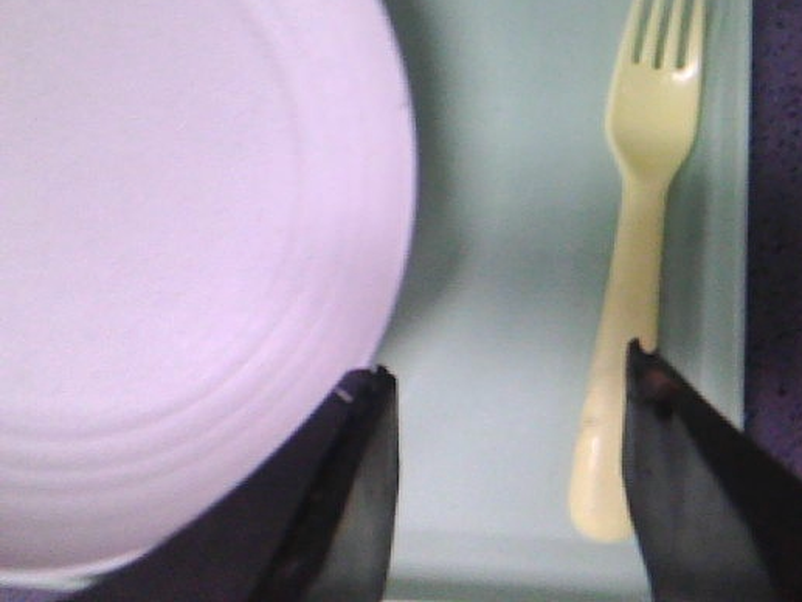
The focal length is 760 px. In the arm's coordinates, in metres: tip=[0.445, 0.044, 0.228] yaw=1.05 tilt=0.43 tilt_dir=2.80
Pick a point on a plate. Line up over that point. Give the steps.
Plate: at (208, 135)
Going straight down, the gripper lands at: (538, 345)
Error right in the picture ≈ -0.094 m
Error up in the picture ≈ 0.064 m
Picture right, in the arm's axes = (cos(yaw), sin(yaw)) = (cos(1.05), sin(1.05)) = (0.498, 0.867)
Picture up, in the arm's axes = (-sin(yaw), cos(yaw)) = (-0.867, 0.498)
Move = error right × picture right + error up × picture up = -0.094 × (0.498, 0.867) + 0.064 × (-0.867, 0.498) = (-0.102, -0.050) m
New position = tip + move = (0.445, 0.044) + (-0.102, -0.050) = (0.343, -0.006) m
Length of the move = √((-0.102)² + (-0.050)²) = 0.114 m
Lined up before the move (within 0.02 m)? 0.114 ≥ 0.02, so no
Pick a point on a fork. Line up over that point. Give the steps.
Fork: at (653, 101)
Going straight down, the gripper lands at: (538, 345)
Error right in the picture ≈ 0.035 m
Error up in the picture ≈ 0.068 m
Picture right, in the arm's axes = (cos(yaw), sin(yaw)) = (cos(1.05), sin(1.05)) = (0.498, 0.867)
Picture up, in the arm's axes = (-sin(yaw), cos(yaw)) = (-0.867, 0.498)
Move = error right × picture right + error up × picture up = 0.035 × (0.498, 0.867) + 0.068 × (-0.867, 0.498) = (-0.042, 0.064) m
New position = tip + move = (0.445, 0.044) + (-0.042, 0.064) = (0.403, 0.108) m
Length of the move = √((-0.042)² + 0.064²) = 0.077 m
Lined up before the move (within 0.02 m)? 0.077 ≥ 0.02, so no
